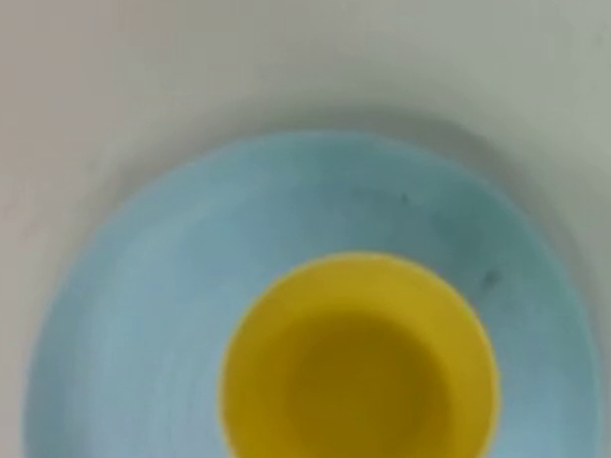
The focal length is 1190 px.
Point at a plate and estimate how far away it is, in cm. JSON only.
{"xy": [119, 401], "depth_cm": 40.5}
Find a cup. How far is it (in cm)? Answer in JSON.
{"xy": [363, 387], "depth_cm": 39.6}
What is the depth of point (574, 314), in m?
0.418
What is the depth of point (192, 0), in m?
0.420
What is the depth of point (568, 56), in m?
0.432
